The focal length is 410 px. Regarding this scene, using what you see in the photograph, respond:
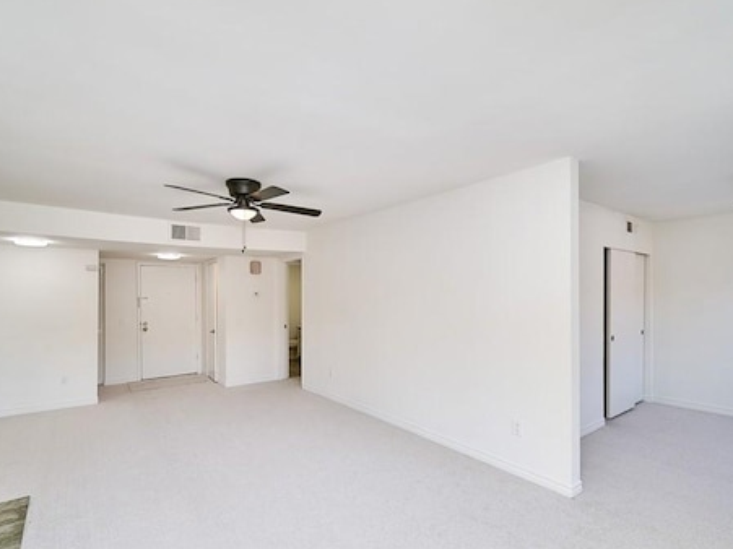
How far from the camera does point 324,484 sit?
3030mm

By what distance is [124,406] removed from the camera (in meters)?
5.22

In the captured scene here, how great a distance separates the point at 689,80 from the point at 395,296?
10.0ft

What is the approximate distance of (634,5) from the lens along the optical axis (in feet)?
4.82

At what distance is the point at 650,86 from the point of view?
2017 millimetres

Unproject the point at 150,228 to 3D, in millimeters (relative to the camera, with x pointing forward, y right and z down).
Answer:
(5021, -2597, -537)

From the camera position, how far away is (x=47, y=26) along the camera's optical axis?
5.17 feet

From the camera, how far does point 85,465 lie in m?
3.39

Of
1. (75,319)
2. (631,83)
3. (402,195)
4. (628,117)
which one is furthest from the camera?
(75,319)

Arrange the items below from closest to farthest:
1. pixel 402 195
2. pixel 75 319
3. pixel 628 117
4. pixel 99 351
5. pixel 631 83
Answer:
1. pixel 631 83
2. pixel 628 117
3. pixel 402 195
4. pixel 75 319
5. pixel 99 351

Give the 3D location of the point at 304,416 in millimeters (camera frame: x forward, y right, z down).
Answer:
(4781, -727, 1693)

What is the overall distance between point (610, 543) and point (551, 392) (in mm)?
1009

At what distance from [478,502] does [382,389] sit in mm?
2000

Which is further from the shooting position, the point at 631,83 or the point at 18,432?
the point at 18,432

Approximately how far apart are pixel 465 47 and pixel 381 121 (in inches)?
29.5

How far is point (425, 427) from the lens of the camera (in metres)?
4.08

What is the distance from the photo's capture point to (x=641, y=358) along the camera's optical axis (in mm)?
5329

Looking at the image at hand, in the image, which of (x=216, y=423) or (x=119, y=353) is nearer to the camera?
(x=216, y=423)

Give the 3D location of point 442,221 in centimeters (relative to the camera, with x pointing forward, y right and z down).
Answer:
(403, 74, -49)

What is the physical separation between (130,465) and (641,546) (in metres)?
3.73

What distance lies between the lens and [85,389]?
17.4 feet

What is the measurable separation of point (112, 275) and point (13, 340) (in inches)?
76.9

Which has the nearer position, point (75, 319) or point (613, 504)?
point (613, 504)
